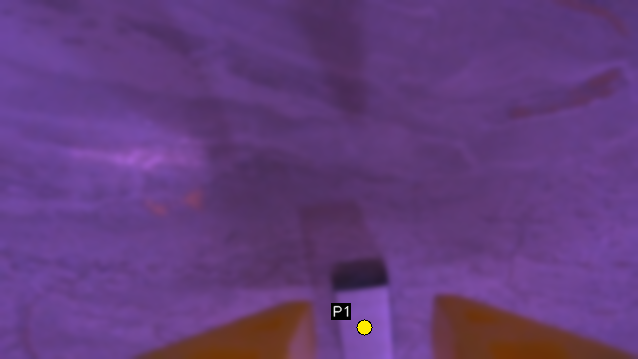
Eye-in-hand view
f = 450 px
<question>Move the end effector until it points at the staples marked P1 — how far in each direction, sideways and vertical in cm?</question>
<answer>Approximately 0.2 cm to the left and 1.5 cm down.</answer>
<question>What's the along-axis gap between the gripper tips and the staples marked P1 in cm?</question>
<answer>The staples marked P1: 1.2 cm.</answer>
